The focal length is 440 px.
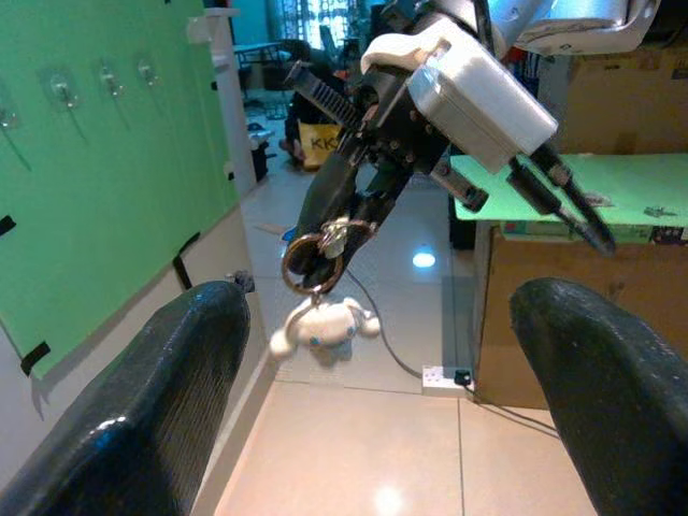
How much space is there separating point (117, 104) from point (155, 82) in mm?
106

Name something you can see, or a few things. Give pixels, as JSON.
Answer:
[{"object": "small white plush charm", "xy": [318, 327]}]

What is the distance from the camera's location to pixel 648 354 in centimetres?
6.6

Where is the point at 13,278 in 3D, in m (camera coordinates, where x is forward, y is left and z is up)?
(0.477, 0.367, -0.017)

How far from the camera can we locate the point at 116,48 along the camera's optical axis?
61.0 cm

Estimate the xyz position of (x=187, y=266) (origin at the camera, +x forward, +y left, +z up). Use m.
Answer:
(0.817, 0.300, -0.007)

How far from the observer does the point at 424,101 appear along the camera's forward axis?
0.137 m

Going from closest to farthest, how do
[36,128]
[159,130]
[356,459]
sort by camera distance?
[36,128] < [159,130] < [356,459]

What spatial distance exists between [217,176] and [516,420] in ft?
2.931

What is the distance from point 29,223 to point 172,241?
280 millimetres

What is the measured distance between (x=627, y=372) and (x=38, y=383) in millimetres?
618

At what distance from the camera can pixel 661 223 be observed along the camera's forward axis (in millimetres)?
829

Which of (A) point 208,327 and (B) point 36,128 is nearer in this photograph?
(A) point 208,327

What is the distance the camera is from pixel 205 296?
0.083 m

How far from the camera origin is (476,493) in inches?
36.04

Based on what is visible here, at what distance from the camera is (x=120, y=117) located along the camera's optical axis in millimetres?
621

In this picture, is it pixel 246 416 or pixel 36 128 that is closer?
pixel 36 128

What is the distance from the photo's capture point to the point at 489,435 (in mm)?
1023
